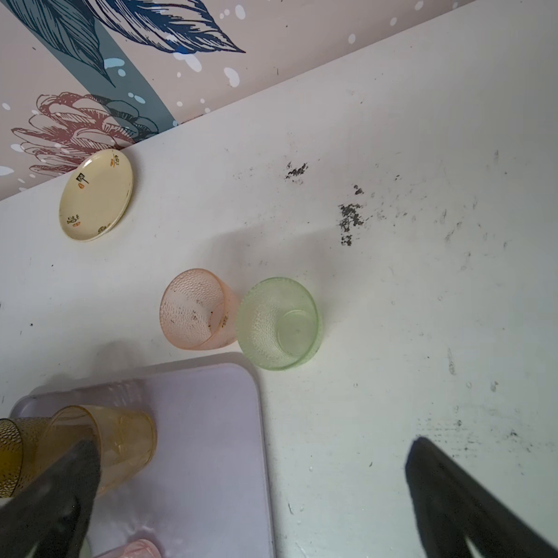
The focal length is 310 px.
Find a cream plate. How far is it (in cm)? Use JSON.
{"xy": [95, 198], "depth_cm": 51.5}
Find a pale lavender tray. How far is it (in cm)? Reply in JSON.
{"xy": [195, 502], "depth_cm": 32.4}
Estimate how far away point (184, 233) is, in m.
0.428
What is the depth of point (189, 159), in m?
0.462
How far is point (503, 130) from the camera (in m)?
0.310
